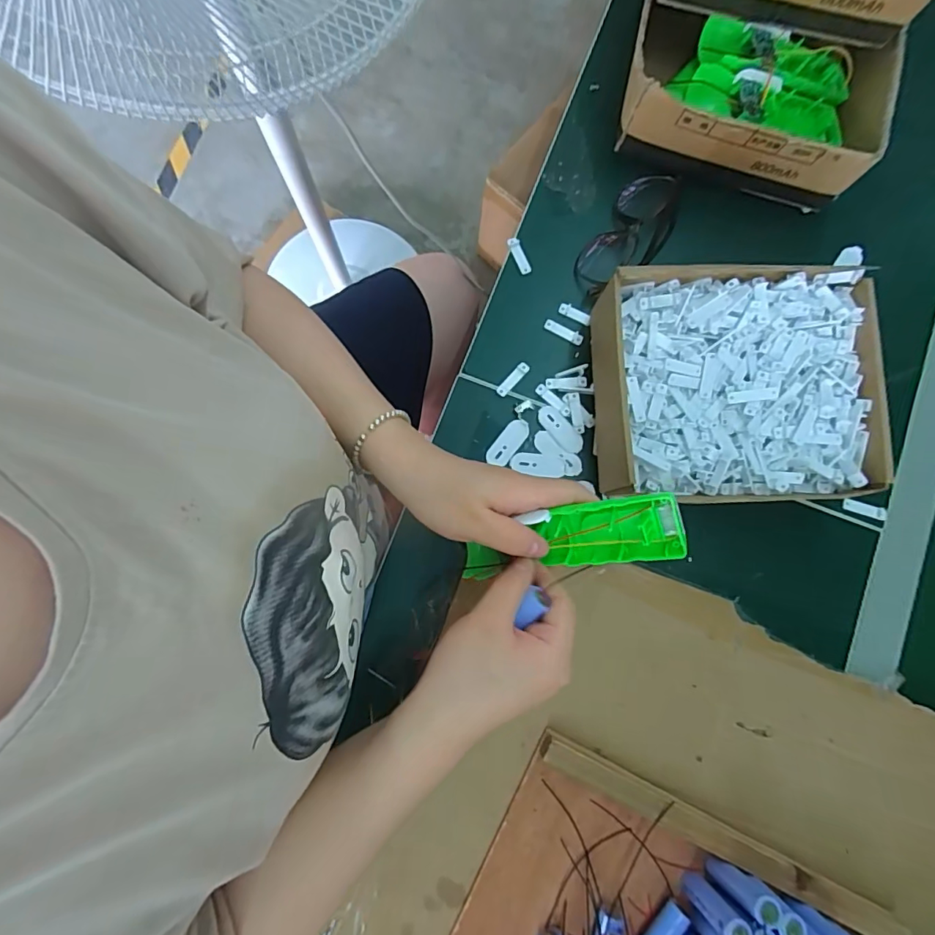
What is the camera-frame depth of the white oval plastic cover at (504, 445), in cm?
45.1
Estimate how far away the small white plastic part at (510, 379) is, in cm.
45.8
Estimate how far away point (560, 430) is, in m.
0.451
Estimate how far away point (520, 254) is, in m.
0.475
